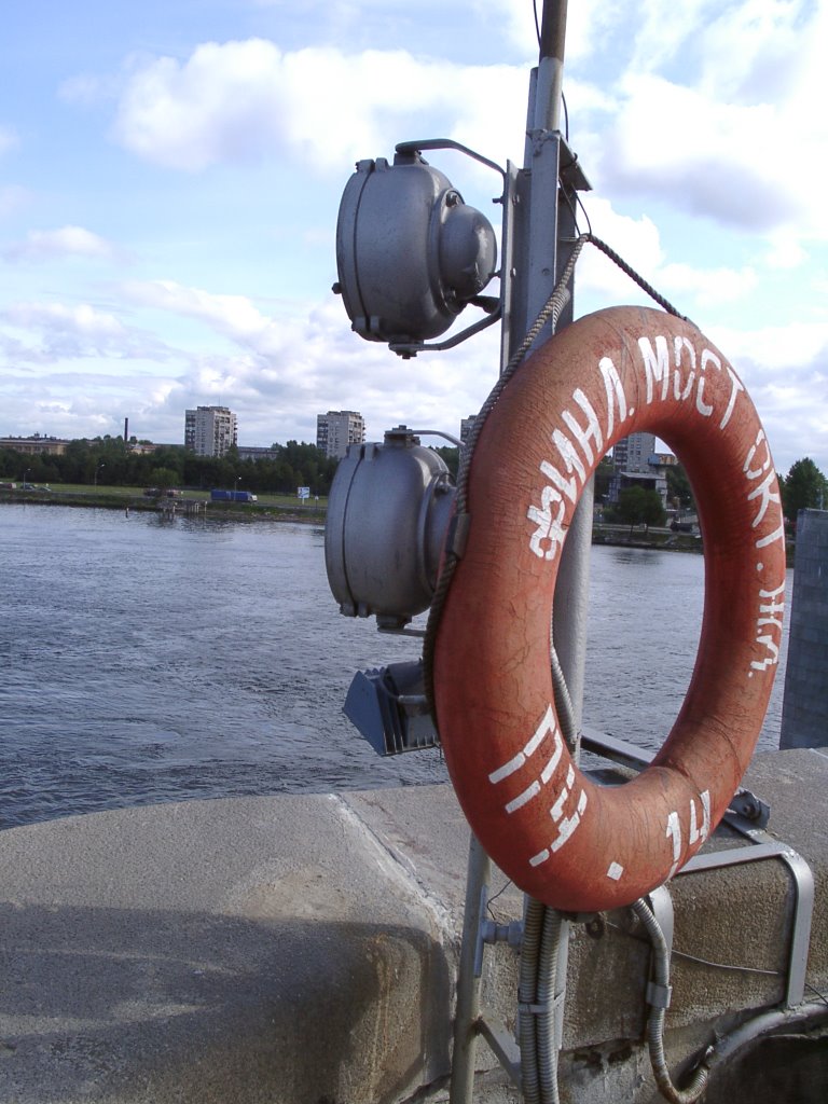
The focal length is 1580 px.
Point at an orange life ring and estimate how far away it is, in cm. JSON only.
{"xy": [516, 607], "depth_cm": 181.3}
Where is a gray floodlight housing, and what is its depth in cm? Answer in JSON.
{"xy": [386, 529], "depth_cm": 209.5}
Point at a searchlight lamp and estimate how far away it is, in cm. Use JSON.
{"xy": [411, 251], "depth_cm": 205.3}
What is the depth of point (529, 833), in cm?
183.6
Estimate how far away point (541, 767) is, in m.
1.833
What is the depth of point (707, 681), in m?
2.233
